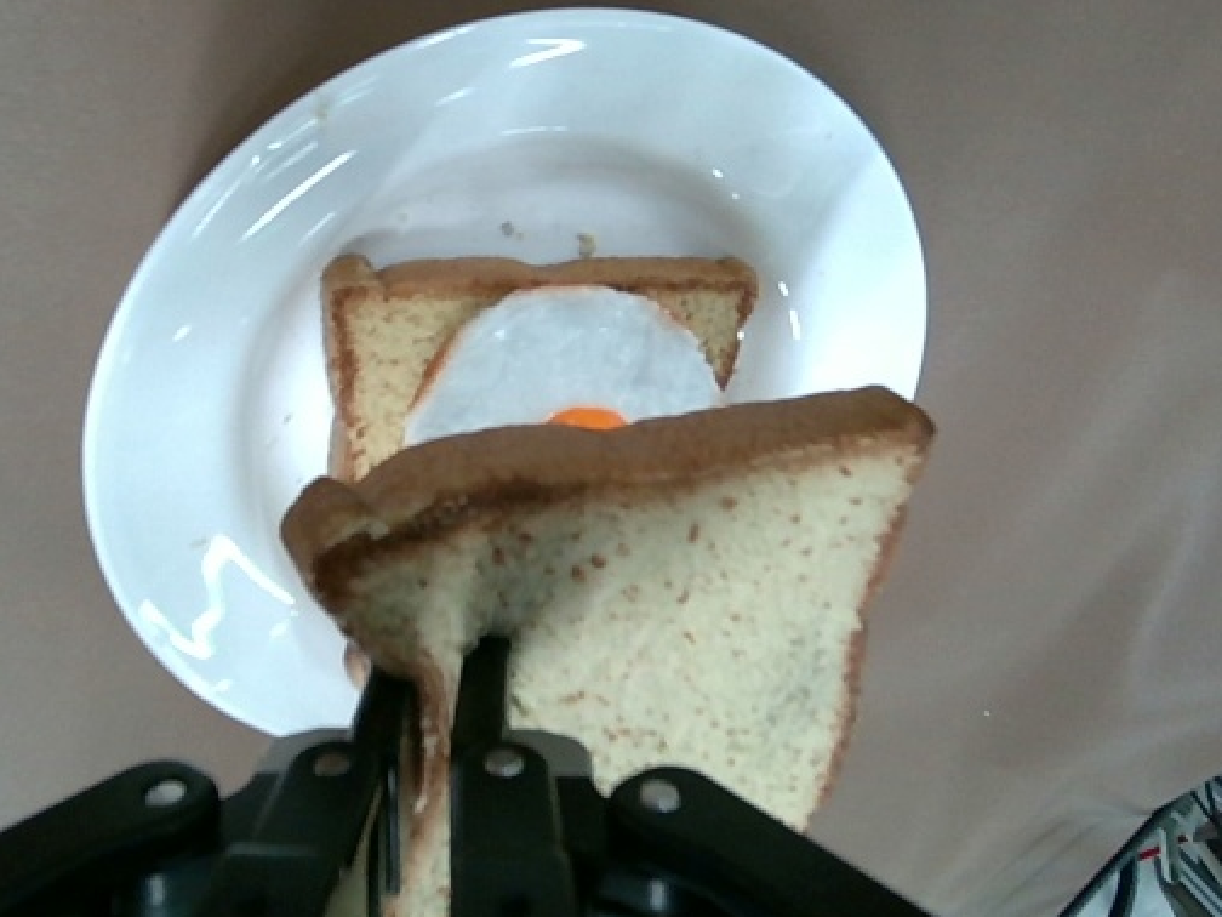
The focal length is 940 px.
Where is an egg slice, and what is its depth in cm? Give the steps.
Location: (580, 355)
Opposite edges: (431, 369), (699, 347)
Size in the image = sqrt((699 - 431)^2 + (369 - 347)^2) = 269 px
True size: about 6.5 cm
Distance from the camera = focal length * true size / size in the image = 940 * 6.5 / 269 = 22.7 cm
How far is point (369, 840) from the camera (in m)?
0.114
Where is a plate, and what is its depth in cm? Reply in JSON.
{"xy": [541, 137], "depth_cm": 21.2}
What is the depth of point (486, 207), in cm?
23.0
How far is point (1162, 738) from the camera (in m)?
0.499
